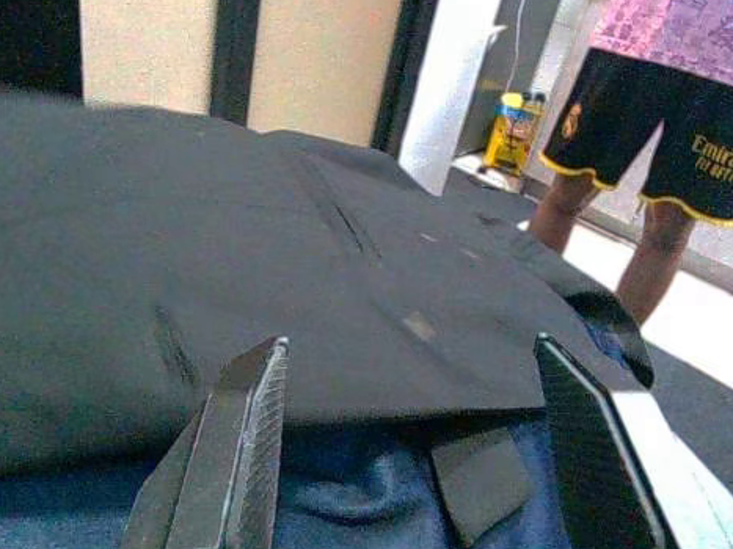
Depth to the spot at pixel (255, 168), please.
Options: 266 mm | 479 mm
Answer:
266 mm
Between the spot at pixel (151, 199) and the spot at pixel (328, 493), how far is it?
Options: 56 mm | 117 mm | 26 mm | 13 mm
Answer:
117 mm
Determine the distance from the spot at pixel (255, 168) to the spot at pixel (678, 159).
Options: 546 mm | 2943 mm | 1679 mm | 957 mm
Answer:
957 mm
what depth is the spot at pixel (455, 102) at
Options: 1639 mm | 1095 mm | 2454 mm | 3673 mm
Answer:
1095 mm
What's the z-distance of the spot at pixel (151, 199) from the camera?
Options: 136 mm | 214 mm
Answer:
214 mm
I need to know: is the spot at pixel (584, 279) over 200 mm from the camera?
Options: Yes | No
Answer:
Yes
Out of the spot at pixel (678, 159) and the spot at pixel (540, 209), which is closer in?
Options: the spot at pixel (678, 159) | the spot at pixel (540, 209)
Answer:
the spot at pixel (678, 159)
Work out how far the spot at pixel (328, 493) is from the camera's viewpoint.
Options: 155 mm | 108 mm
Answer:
155 mm
